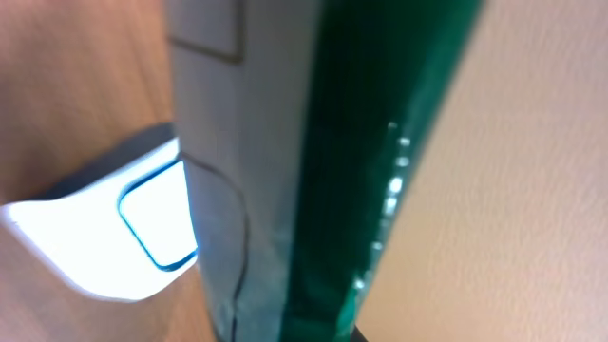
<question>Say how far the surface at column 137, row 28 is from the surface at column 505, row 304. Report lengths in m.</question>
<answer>Close to 0.436 m.</answer>
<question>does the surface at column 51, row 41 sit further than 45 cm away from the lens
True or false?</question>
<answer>False</answer>
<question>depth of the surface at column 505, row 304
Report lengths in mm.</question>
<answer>Roughly 319 mm from the viewpoint.</answer>
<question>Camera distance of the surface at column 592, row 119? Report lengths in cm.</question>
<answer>The depth is 21.8 cm.</answer>
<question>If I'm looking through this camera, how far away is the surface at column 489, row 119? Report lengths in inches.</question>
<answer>Depth: 9.7 in.</answer>
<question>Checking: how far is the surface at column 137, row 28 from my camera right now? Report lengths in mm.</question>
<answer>Maybe 245 mm.</answer>
